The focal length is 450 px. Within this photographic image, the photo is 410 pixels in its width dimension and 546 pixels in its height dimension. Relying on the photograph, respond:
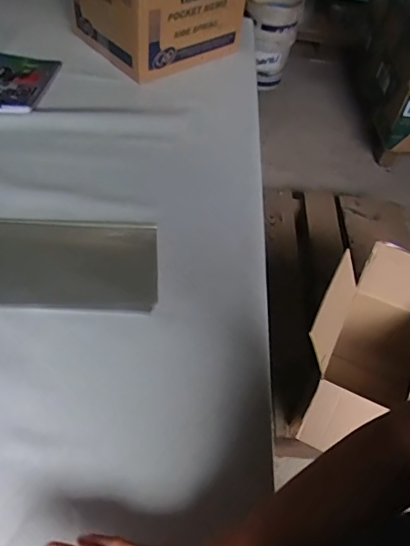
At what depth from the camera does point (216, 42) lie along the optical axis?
3.497 ft

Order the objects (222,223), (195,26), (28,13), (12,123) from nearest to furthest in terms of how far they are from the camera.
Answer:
1. (222,223)
2. (12,123)
3. (195,26)
4. (28,13)

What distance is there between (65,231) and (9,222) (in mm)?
88

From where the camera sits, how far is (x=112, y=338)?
23.32 inches

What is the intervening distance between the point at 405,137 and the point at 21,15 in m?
1.623

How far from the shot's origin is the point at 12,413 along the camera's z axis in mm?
516

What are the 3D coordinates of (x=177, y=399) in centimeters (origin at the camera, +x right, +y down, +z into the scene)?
(-3.3, 15.5, 54.6)

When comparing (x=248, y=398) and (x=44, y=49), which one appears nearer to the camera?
(x=248, y=398)

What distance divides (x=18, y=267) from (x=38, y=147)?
271 millimetres

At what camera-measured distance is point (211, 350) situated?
594mm

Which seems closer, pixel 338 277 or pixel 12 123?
pixel 12 123

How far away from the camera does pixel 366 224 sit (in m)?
1.734

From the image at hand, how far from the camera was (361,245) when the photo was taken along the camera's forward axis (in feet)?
5.501

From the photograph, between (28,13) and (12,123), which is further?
(28,13)

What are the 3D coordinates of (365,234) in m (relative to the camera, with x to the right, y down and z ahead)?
(0.597, -0.141, 1.704)

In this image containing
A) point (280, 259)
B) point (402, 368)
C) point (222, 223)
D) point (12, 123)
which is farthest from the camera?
point (280, 259)

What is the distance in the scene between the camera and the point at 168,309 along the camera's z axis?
0.628 metres

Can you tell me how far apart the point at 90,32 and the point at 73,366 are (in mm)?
839

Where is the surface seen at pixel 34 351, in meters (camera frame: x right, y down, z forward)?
(-0.218, 0.101, 0.571)

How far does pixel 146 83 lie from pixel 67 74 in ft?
0.602

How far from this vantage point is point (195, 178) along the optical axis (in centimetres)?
75.3

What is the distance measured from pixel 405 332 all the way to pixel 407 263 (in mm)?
183

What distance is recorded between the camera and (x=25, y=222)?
70.9cm
